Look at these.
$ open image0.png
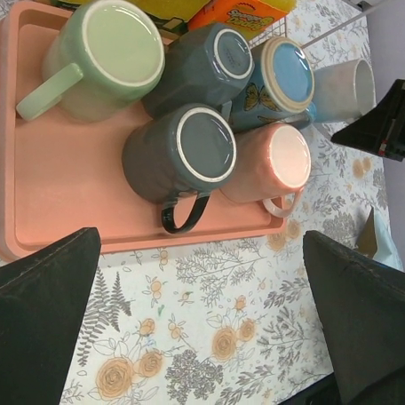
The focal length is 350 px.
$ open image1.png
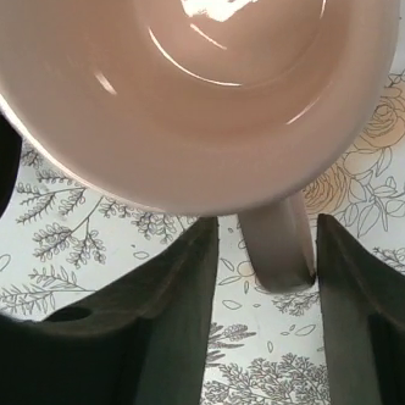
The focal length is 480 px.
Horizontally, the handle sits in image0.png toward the left.
